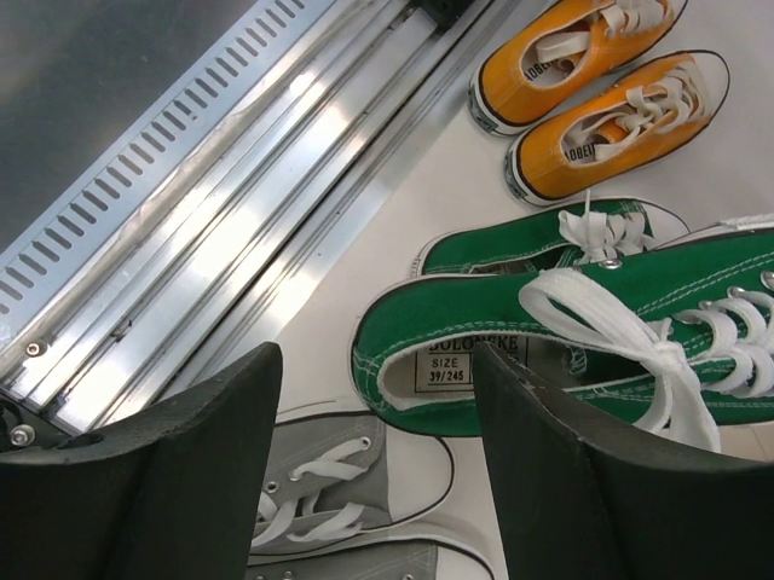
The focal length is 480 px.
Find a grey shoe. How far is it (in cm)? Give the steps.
Location: (347, 476)
Edges: (339, 414), (356, 535)
Size in the image = √((356 − 339)² + (535 − 414)²) = 122 px
True size ≈ 7.6 cm
Distance from the camera = focal length × true size ÷ size in the image = 480 × 7.6 ÷ 122 = 29.9 cm
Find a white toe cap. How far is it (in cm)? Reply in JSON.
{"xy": [420, 464], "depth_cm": 32.4}
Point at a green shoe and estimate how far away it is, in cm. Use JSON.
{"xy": [584, 232], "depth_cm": 32.0}
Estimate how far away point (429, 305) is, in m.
0.176
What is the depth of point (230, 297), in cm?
33.7
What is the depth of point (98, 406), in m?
0.308
